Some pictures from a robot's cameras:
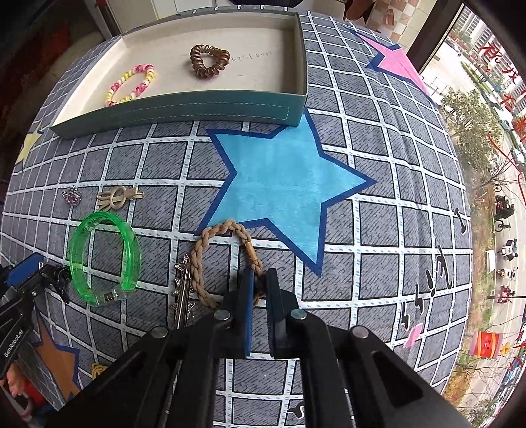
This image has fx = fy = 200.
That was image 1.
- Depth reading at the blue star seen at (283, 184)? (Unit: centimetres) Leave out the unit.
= 14.1
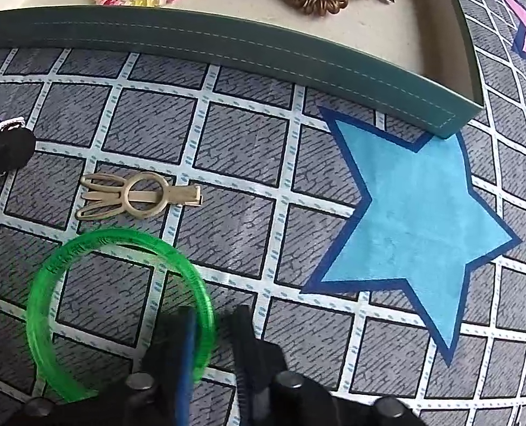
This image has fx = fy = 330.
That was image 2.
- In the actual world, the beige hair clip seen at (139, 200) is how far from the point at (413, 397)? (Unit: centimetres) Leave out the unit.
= 15.4
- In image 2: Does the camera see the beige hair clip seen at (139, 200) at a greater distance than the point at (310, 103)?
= no
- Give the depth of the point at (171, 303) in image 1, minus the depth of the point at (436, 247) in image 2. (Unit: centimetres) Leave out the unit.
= -2.3
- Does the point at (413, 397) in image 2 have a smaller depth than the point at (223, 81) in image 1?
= yes
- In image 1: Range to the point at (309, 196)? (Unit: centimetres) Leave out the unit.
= 14.0
